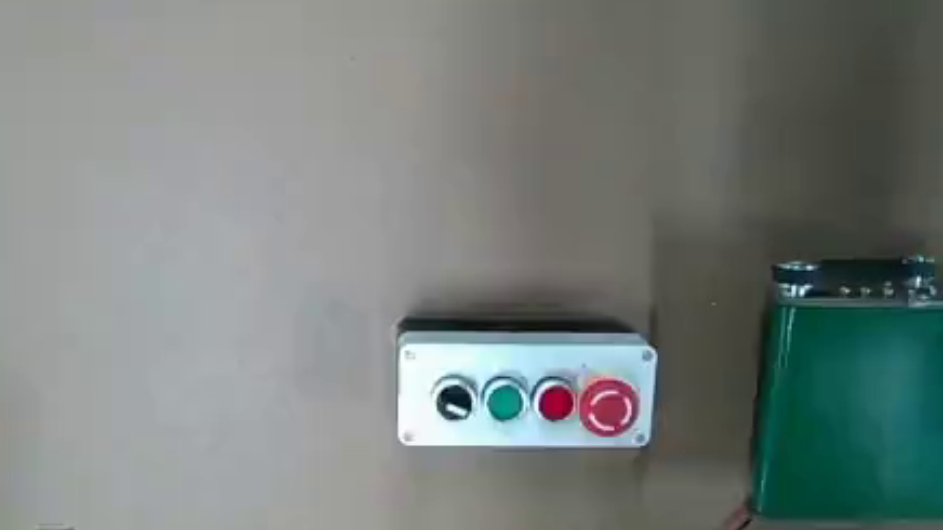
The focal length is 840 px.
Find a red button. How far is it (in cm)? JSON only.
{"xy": [611, 405], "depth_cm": 54.2}
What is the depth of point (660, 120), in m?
0.59
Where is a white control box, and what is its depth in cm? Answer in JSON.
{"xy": [474, 388], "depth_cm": 55.5}
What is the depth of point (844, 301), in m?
0.55
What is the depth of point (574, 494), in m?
0.64
